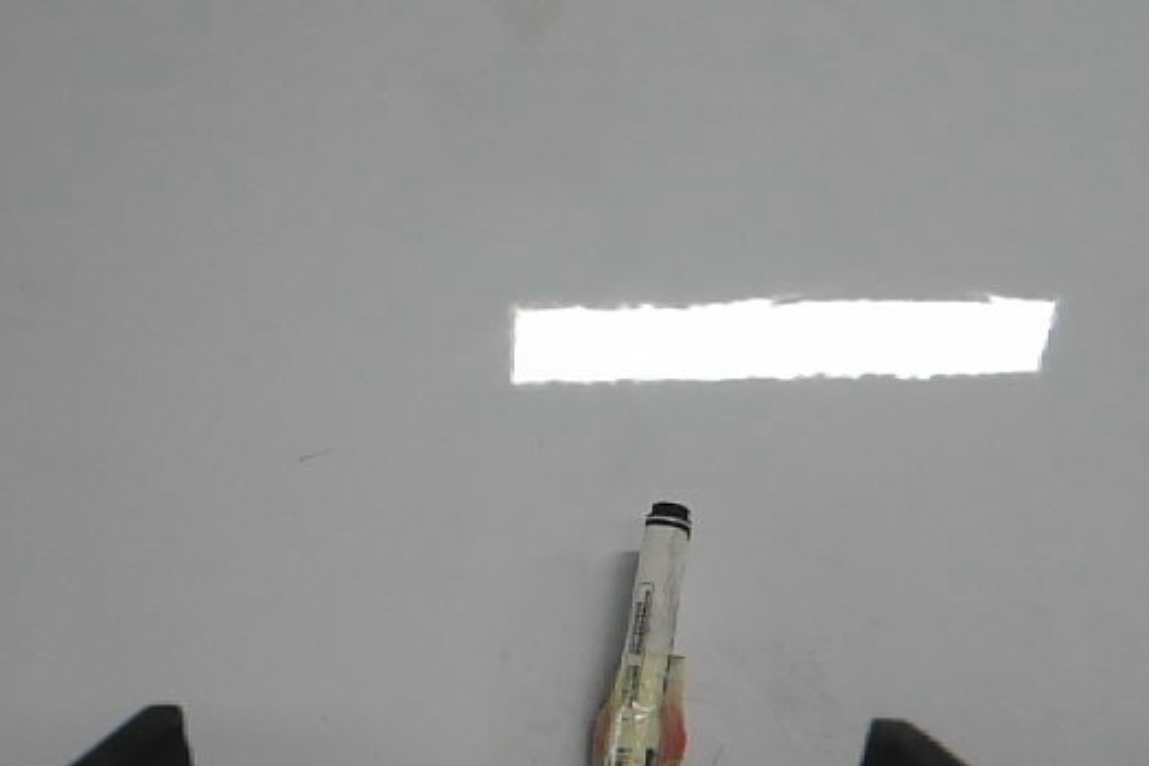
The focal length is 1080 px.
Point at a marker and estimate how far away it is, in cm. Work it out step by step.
Location: (642, 738)
Endpoints: (596, 725), (684, 727)
Size in pixels = √((684 - 596)² + (727 - 725)²) = 88 px
Real size ≈ 2.8 cm
Depth = focal length · real size / size in pixels = 1080 · 2.8 / 88 = 34.4 cm
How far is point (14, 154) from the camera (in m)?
0.390
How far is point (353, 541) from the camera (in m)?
0.364
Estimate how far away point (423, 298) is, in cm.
39.0
